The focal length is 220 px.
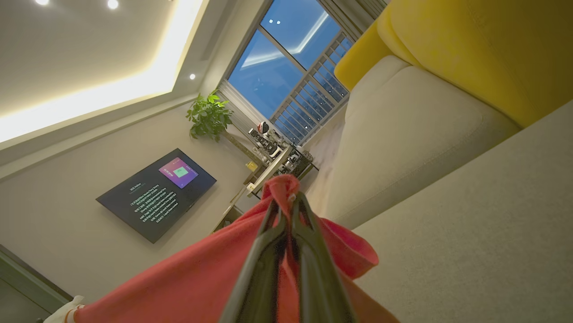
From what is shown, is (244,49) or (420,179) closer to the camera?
(420,179)

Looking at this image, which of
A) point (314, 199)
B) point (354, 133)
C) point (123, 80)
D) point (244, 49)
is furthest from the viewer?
point (244, 49)

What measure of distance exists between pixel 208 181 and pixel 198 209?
0.409 meters

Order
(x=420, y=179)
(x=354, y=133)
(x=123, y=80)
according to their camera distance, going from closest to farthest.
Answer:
1. (x=420, y=179)
2. (x=354, y=133)
3. (x=123, y=80)

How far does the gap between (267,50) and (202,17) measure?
3.586 feet

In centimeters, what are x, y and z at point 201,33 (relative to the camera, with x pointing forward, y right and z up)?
(297.0, -115.5, 171.3)

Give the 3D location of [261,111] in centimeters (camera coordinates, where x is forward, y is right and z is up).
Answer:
(404.9, -45.7, 89.8)

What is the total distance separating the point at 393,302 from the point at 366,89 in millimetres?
1694

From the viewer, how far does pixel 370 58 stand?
7.396 ft

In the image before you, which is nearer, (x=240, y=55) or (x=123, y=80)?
(x=123, y=80)

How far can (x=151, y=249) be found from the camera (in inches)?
83.77

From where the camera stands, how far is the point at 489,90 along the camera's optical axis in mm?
447

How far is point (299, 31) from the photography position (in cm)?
325.3

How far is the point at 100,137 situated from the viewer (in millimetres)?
2492

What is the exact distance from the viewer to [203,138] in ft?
11.254

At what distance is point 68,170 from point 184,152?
4.023 ft

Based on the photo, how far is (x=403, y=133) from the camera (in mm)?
693

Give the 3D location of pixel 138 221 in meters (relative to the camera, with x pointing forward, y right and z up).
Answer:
(2.153, -1.454, -0.586)

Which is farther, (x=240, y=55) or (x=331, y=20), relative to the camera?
(x=240, y=55)

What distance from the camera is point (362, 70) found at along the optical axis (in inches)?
92.11

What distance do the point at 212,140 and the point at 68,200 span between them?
1.890m

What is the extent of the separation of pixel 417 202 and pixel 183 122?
3578 millimetres

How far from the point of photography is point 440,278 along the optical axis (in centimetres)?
27.4
